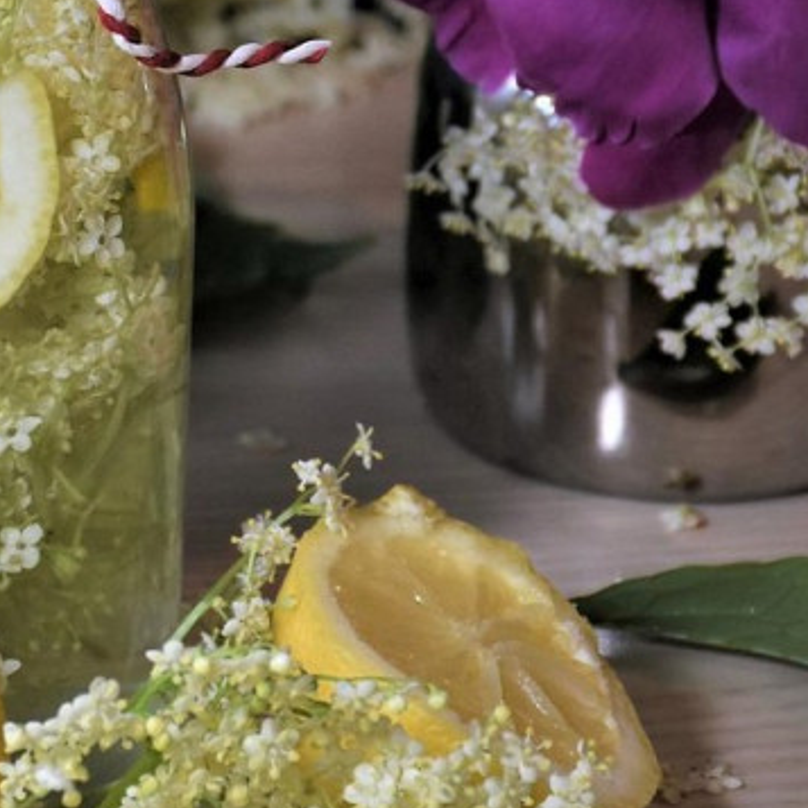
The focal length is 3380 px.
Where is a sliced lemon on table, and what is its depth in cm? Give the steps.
Location: (460, 637)
Edges: (302, 542), (659, 768)
Span in the image = √((659 − 302)² + (768 − 542)²) = 423 px
Real span ≈ 7.4 cm
Distance = focal length × real span / span in the image = 3380 × 7.4 / 423 = 59.1 cm
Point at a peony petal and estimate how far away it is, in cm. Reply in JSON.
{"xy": [600, 16], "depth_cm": 62.9}
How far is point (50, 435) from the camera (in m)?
0.585
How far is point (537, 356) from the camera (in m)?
0.706
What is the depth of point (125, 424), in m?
0.598
